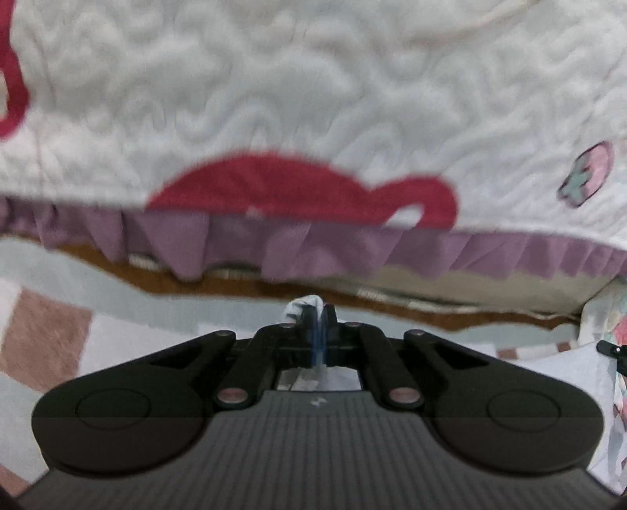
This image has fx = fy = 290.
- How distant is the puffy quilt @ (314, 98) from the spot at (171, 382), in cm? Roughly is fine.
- 15cm
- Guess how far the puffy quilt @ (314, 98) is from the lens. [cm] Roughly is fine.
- 14cm
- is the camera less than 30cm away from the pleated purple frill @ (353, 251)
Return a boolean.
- true
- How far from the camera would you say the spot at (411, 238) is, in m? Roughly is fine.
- 0.19m
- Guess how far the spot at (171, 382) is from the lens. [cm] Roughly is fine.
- 6cm
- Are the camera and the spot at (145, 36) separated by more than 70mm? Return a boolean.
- true
